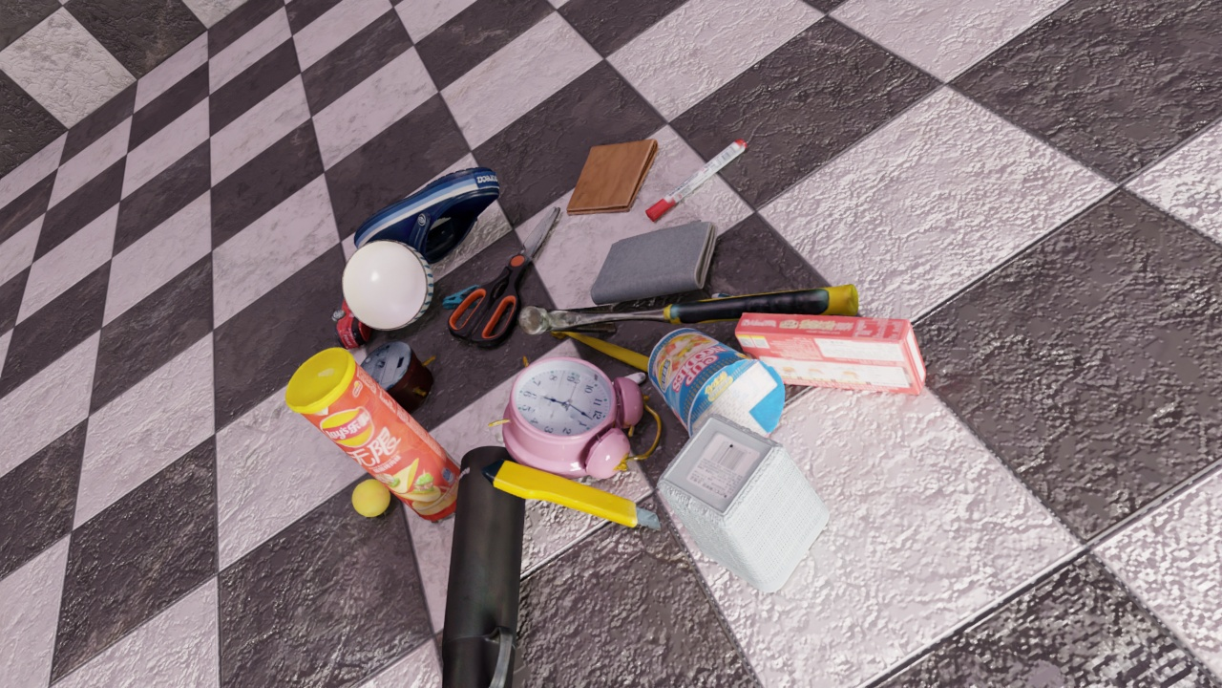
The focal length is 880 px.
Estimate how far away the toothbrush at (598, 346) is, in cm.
94.5
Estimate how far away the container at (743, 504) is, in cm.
69.9
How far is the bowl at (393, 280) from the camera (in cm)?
114.8
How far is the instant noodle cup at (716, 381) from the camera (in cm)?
80.5
